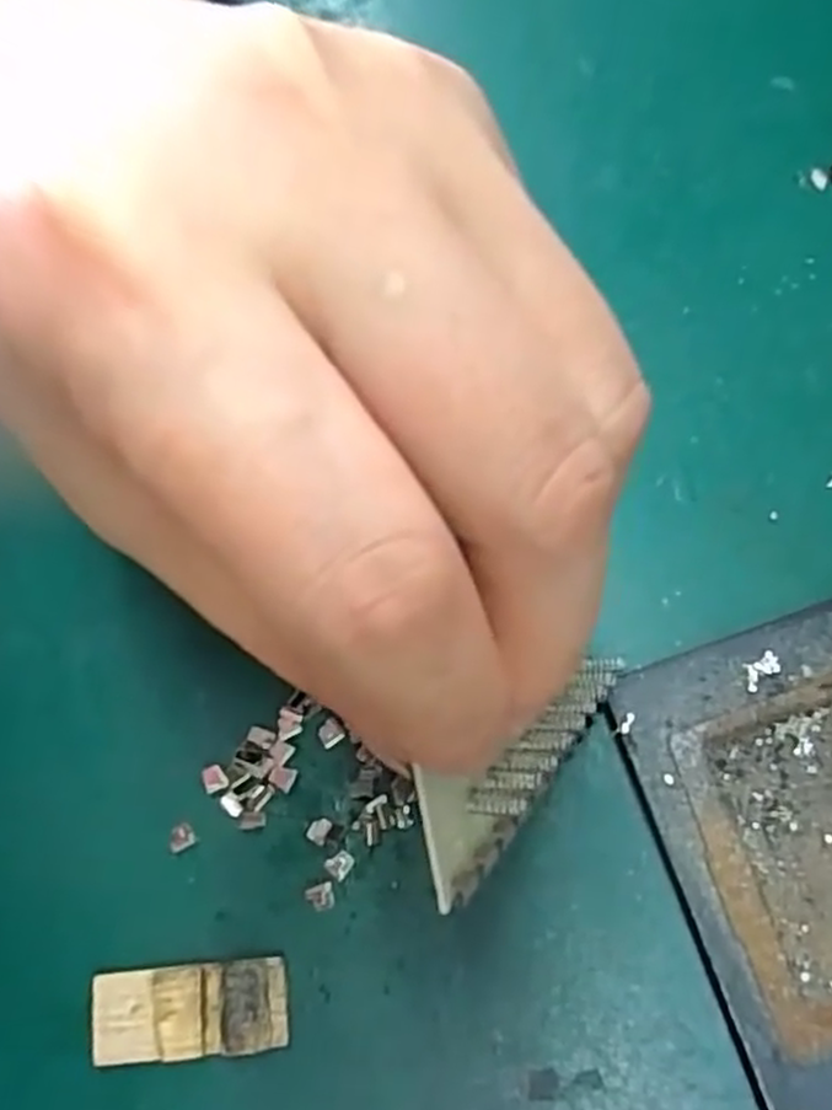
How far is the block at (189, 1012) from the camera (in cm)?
18.5
